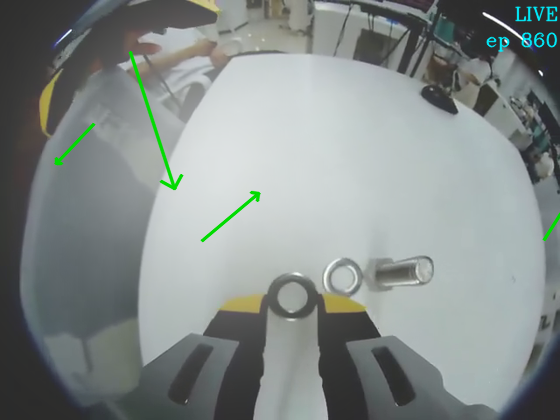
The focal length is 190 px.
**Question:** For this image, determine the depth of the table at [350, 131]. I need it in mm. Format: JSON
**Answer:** {"value_mm": 204}

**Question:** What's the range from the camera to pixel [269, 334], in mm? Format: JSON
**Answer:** {"value_mm": 130}

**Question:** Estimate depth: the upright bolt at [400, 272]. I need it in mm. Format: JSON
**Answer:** {"value_mm": 99}

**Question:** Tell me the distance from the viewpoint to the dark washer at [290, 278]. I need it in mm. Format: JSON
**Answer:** {"value_mm": 126}

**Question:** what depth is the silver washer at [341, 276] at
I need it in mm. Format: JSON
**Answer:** {"value_mm": 147}

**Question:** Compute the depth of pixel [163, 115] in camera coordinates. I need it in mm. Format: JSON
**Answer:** {"value_mm": 187}

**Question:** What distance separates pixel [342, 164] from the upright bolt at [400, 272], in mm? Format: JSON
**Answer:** {"value_mm": 125}

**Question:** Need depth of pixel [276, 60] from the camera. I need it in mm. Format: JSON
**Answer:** {"value_mm": 287}

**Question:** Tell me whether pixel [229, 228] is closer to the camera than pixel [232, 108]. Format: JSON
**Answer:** {"value": true}

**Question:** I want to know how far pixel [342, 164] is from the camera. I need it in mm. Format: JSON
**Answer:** {"value_mm": 186}

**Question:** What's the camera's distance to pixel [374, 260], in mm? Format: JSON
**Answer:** {"value_mm": 150}

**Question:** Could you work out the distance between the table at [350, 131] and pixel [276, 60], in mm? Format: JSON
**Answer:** {"value_mm": 249}

